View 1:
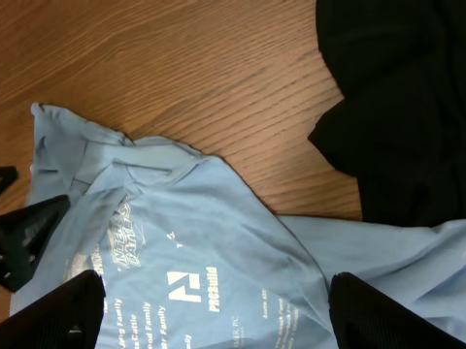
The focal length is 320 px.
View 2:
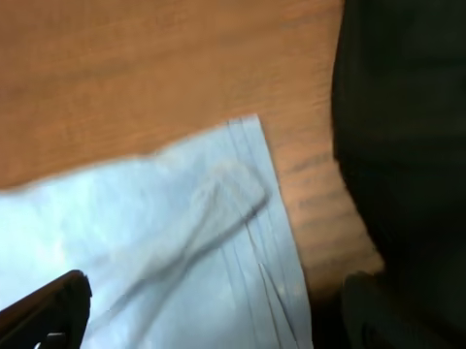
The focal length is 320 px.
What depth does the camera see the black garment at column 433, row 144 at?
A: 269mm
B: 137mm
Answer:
B
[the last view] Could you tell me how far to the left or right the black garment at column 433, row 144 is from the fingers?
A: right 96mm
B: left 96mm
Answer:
A
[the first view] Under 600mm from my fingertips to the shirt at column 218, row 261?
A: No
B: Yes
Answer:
B
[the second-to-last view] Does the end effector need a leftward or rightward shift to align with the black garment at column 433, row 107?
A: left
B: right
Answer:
B
